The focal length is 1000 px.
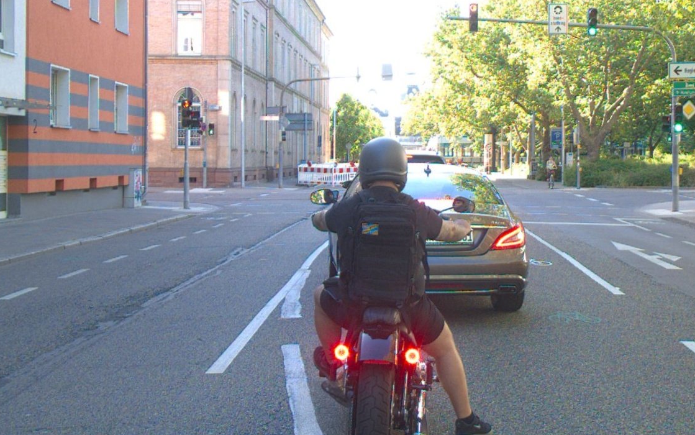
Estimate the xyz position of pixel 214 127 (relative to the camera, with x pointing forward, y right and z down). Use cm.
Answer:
(4847, -632, -410)

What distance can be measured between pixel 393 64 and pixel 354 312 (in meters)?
47.4

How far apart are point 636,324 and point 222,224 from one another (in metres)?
16.1

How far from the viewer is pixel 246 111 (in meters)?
54.2

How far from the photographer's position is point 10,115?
21876 mm

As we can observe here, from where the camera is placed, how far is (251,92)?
55508 mm

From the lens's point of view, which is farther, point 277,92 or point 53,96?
point 277,92

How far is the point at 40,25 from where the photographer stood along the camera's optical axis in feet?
75.1

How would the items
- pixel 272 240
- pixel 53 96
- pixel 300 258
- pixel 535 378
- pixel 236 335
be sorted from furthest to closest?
1. pixel 53 96
2. pixel 272 240
3. pixel 300 258
4. pixel 236 335
5. pixel 535 378

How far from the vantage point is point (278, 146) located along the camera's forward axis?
6385cm

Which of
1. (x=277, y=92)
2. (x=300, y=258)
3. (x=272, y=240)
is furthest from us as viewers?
(x=277, y=92)

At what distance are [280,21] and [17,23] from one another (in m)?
43.3

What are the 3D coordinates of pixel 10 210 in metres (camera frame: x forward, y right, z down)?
(22.61, -7.31, -0.18)

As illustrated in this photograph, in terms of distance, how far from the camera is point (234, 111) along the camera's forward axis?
5108cm

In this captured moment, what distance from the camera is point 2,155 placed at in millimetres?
22161

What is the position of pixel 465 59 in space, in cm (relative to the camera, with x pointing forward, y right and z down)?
(7570, 898, -1148)

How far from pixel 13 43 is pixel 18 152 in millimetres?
2277

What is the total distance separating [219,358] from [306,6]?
7339 cm

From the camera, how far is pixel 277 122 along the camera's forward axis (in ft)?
209

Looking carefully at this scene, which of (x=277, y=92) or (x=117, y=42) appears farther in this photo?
(x=277, y=92)

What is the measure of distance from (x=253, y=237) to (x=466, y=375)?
49.5 feet

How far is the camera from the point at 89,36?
86.3ft

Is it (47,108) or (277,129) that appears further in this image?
(277,129)
